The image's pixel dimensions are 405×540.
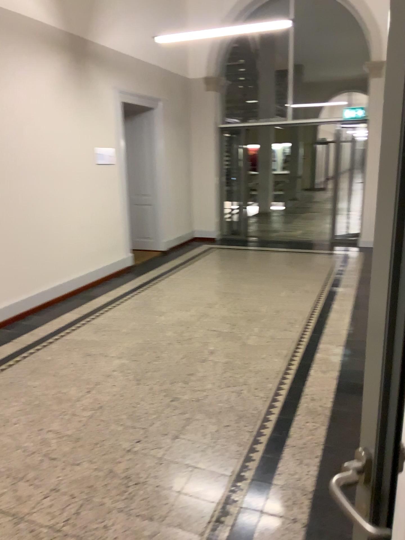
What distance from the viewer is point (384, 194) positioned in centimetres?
67

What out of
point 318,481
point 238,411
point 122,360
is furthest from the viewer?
point 122,360

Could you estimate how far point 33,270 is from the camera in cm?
487

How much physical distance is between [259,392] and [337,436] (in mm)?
666

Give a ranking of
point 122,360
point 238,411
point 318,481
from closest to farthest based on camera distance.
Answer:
point 318,481, point 238,411, point 122,360

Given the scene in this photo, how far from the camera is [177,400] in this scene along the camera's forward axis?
298cm

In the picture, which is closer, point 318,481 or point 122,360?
point 318,481

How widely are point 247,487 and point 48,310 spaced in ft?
10.6

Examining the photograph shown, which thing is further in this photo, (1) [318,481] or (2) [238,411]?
(2) [238,411]

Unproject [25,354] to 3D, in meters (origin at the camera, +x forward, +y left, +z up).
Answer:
(3.72, 1.47, -0.75)

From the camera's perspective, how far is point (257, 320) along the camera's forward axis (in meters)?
4.38

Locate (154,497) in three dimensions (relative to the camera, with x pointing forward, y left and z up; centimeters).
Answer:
(214, 23, -112)

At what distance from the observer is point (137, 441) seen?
2.57 m

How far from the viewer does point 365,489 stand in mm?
807

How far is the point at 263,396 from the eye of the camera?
303 centimetres

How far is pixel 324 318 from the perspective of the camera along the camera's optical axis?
4391 millimetres

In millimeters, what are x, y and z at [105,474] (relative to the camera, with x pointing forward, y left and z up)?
(2297, 495, -1084)

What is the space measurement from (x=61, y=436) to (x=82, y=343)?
135cm

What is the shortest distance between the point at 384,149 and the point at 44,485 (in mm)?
2274

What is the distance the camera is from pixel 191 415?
281cm

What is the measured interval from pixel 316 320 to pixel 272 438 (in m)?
1.97

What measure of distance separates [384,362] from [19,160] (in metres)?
4.56
